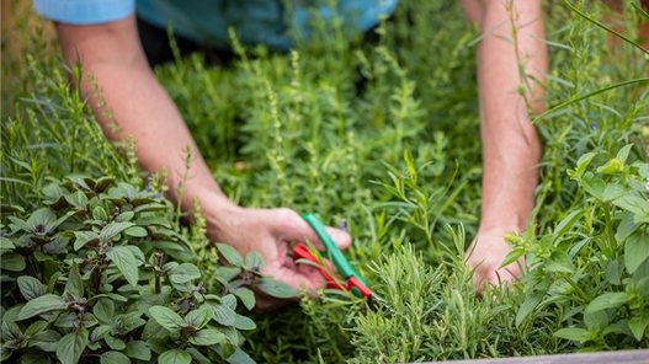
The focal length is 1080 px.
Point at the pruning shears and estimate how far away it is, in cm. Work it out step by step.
Location: (336, 258)
Edges: (303, 215), (373, 299)
Size in pixels = sqrt((373 - 303)^2 + (299 - 215)^2) = 109 px
Actual size ≈ 13.0 cm
Depth = focal length * actual size / size in pixels = 1080 * 13.0 / 109 = 128.8 cm
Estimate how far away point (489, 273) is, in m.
1.221
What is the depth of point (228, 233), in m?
1.354
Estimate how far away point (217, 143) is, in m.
1.757
